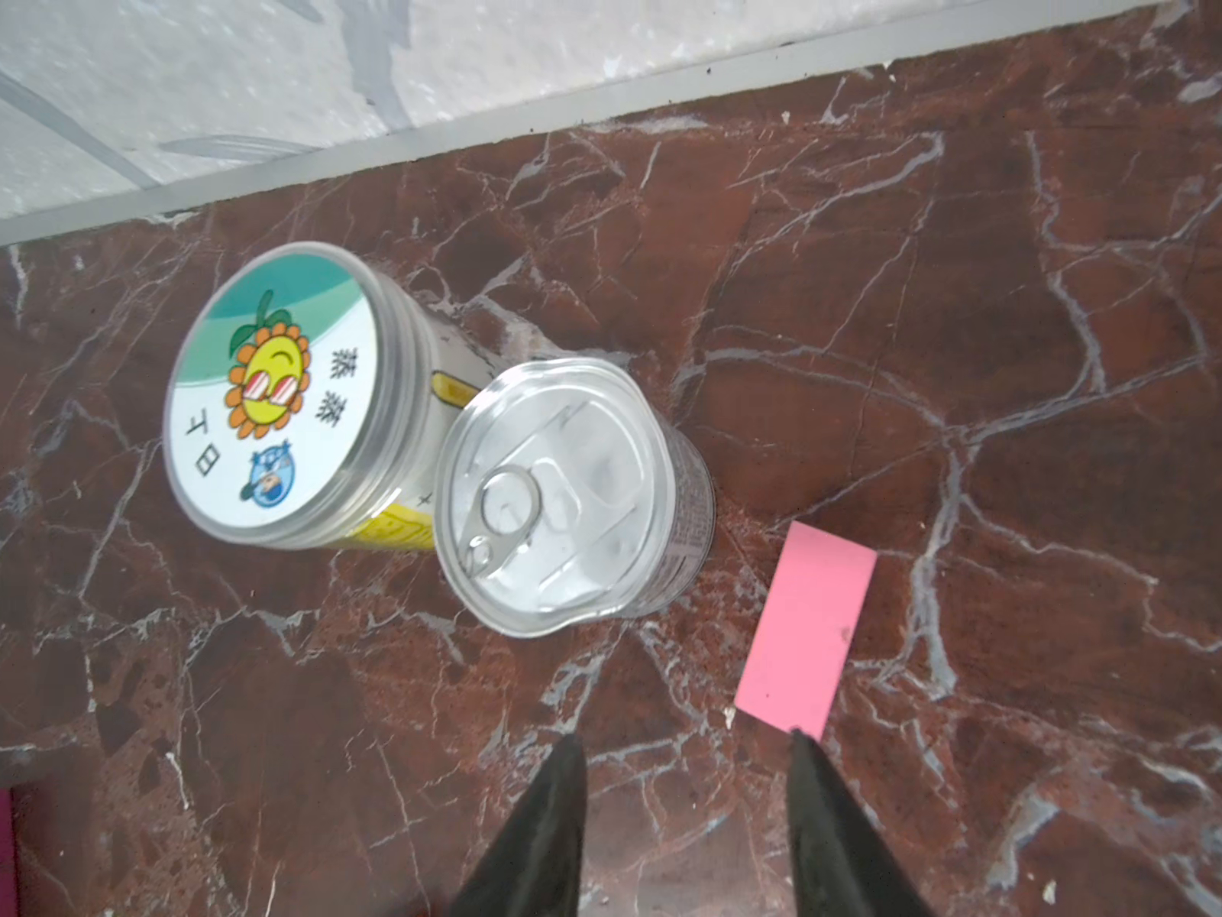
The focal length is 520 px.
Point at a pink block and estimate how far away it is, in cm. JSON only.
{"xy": [805, 627], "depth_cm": 16.8}
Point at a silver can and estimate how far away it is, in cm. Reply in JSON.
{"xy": [557, 491], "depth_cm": 14.5}
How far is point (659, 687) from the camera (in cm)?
19.0
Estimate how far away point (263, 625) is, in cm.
24.0
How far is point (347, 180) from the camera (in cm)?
27.4
